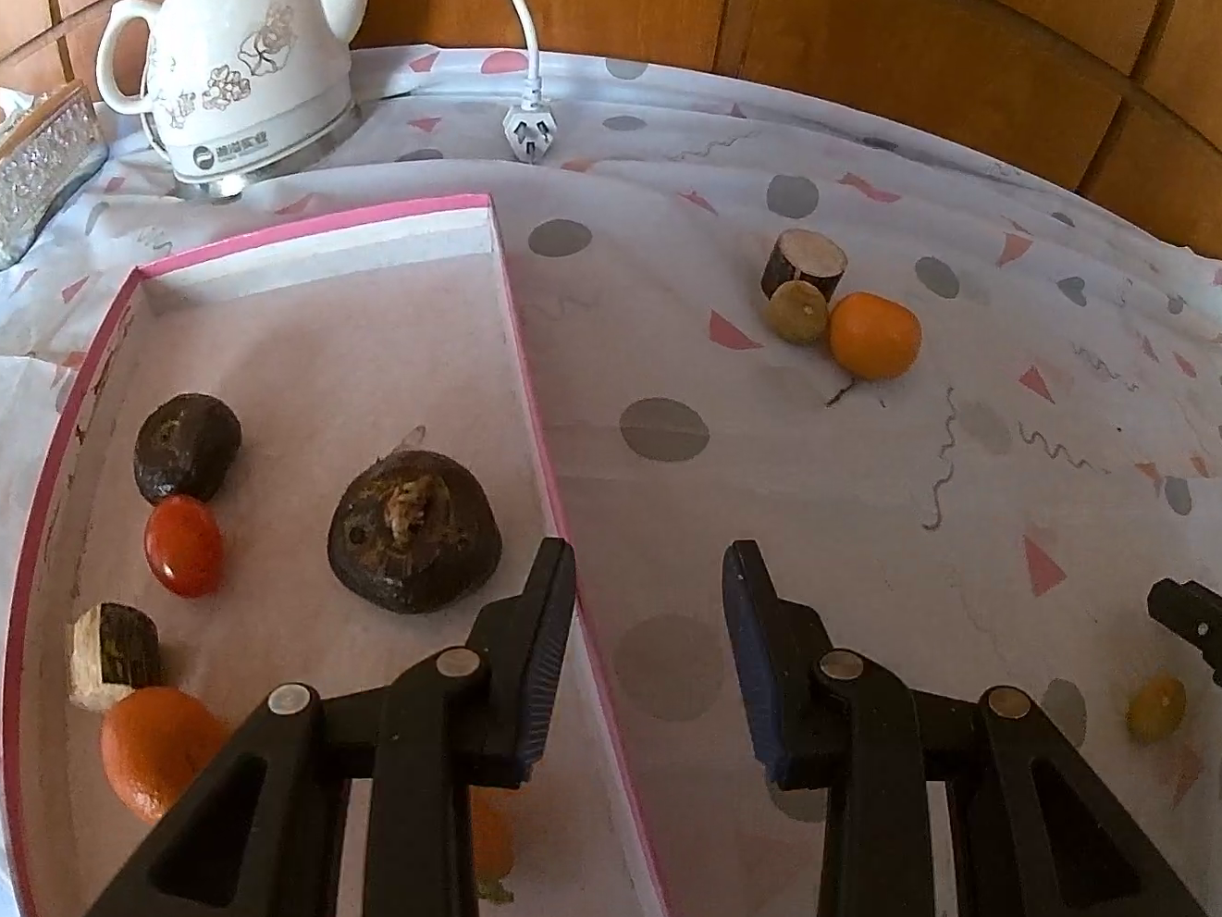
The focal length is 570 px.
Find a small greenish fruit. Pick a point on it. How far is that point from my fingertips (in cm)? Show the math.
Where the fingertips would meet: at (644, 551), depth ≈ 13.1 cm
Small greenish fruit: at (798, 313), depth ≈ 22.9 cm
Ahead = object depth - fingertip depth = 22.9 - 13.1 = 9.8 cm
Right of the fingertips ≈ 6.4 cm
Down from the fingertips ≈ -7.2 cm
Straight-line distance = √(ahead² + right² + down²) = √(9.8² + 6.4² + (-7.2)²) = 13.7 cm
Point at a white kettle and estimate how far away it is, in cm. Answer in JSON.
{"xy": [244, 55], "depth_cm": 22.2}
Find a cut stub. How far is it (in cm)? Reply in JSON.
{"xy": [806, 259], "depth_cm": 24.3}
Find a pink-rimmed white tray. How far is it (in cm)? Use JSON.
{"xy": [516, 352], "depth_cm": 18.7}
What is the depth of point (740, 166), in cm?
33.8
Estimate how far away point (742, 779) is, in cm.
12.6
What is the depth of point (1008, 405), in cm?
24.3
